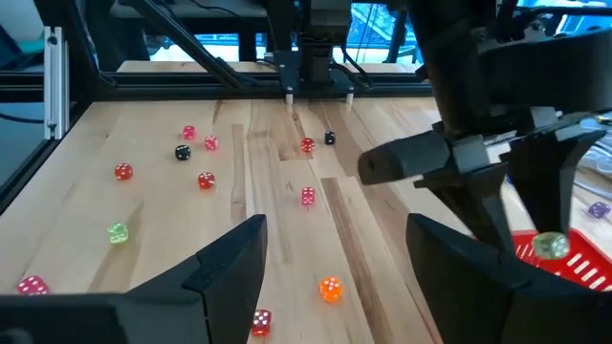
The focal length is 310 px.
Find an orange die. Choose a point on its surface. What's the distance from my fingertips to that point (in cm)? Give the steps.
Where the fingertips would meet: pixel (342, 224), depth ~ 10.9 cm
Orange die: pixel (329, 289), depth ~ 24.4 cm
Forward = object depth - fingertip depth = 24.4 - 10.9 = 13.5 cm
Right of the fingertips ~ 0.3 cm
Down from the fingertips ~ 7.4 cm
Total distance = sqrt(forward**2 + right**2 + down**2) = sqrt(13.5**2 + 0.3**2 + 7.4**2) = 15.4 cm
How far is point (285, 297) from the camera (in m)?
0.25
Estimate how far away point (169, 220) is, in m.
0.30
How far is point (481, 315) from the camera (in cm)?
6.7
